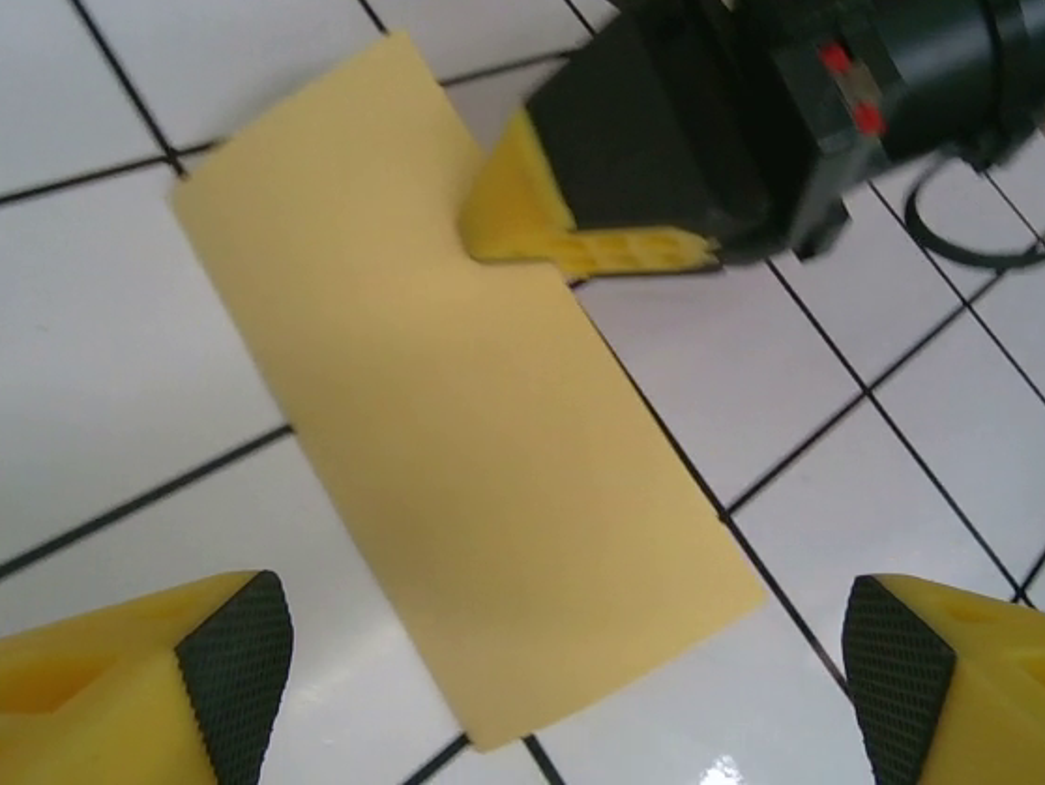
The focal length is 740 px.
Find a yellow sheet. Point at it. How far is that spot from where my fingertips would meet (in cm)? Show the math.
Where the fingertips would meet: at (567, 609), depth ≈ 9.4 cm
Yellow sheet: at (549, 555), depth ≈ 19.0 cm
Ahead = object depth − fingertip depth = 19.0 − 9.4 = 9.6 cm
Right of the fingertips ≈ -0.3 cm
Down from the fingertips ≈ 2.1 cm
Straight-line distance = √(ahead² + right² + down²) = √(9.6² + (-0.3)² + 2.1²) = 9.8 cm
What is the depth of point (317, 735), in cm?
18.7
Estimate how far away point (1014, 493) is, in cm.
32.4
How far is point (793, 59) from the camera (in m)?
0.15
